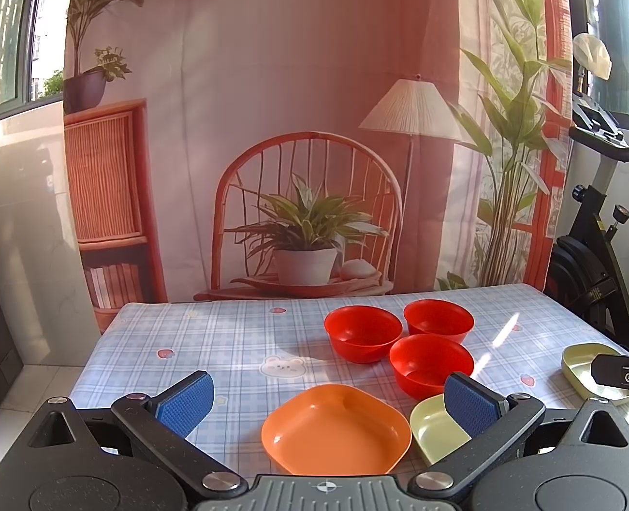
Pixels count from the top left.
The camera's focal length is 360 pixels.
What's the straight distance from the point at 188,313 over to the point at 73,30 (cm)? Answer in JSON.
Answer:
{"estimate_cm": 67.0}
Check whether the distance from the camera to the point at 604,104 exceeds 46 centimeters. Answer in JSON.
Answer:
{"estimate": true}
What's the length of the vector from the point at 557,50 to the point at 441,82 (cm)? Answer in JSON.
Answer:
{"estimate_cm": 40.6}
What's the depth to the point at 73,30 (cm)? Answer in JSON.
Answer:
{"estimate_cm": 52.9}
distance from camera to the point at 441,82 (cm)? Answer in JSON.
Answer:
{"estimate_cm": 69.4}
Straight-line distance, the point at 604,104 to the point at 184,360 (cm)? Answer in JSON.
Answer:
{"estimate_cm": 181.3}
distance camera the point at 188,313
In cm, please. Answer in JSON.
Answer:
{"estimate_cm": 65.3}
